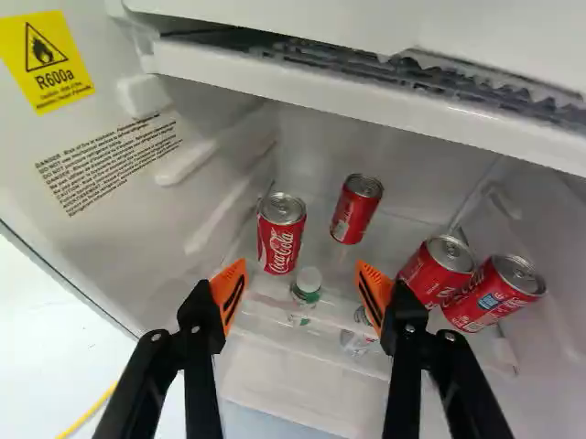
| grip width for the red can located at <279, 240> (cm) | 5.3 |
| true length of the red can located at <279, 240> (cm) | 11.1 |
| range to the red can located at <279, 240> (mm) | 250 |
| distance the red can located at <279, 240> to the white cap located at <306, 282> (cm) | 12.3 |
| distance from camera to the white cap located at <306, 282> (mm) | 345 |
